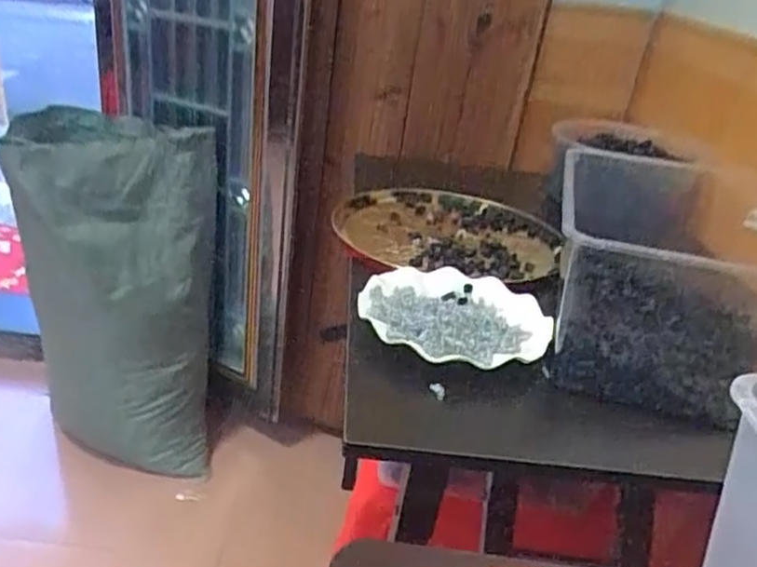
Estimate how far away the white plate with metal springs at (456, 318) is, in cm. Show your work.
Endpoints: (357, 305), (554, 330)
Actual size ≈ 19.8 cm
Size in the image = sqrt((554 - 357)^2 + (330 - 305)^2) = 199 px
Focal length ≈ 690 px
Depth = focal length * actual size / size in the image = 690 * 19.8 / 199 = 68.7 cm
